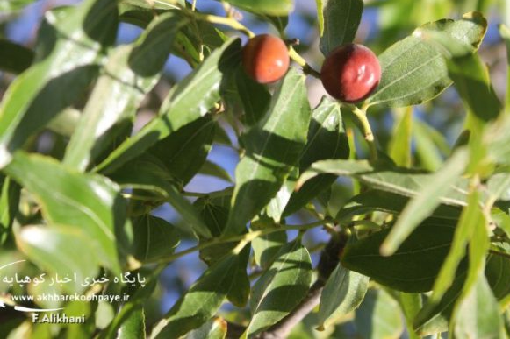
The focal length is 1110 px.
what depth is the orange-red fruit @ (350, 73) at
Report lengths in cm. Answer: 32.3
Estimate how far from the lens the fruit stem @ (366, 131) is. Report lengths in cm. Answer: 34.0
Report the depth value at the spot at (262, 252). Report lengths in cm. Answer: 35.5
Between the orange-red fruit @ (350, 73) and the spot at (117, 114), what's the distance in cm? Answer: 6.9
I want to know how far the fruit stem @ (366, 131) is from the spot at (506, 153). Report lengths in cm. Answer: 7.5
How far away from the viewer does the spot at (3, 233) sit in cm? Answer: 31.3
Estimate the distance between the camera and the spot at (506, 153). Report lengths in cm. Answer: 27.3
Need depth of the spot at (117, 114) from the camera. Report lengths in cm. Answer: 29.3
